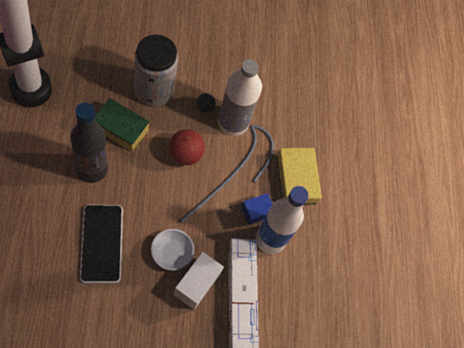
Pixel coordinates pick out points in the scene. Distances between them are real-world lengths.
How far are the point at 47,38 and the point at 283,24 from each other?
0.511 m

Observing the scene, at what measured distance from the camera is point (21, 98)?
1.276 m

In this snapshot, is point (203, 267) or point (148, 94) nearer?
point (203, 267)

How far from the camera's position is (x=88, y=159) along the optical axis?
1.165 m

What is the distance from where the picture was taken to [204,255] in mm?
1182

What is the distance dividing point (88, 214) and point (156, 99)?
0.268 metres

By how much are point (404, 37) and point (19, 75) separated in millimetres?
850

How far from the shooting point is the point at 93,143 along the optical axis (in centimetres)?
112.6

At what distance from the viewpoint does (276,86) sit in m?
1.409

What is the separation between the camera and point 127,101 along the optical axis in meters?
1.342

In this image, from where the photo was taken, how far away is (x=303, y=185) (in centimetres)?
128.6

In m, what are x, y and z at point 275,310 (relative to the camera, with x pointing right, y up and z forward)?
(0.079, -0.251, 1.214)

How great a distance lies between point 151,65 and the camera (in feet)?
3.990

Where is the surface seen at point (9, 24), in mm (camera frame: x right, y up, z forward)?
(-351, 237, 1045)

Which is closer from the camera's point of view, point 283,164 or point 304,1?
point 283,164

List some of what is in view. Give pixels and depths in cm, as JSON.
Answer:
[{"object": "sponge", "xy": [122, 124], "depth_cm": 128.1}, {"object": "bottle", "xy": [282, 221], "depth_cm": 111.8}]

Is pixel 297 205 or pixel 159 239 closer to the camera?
pixel 297 205

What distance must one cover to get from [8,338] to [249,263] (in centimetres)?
43.6
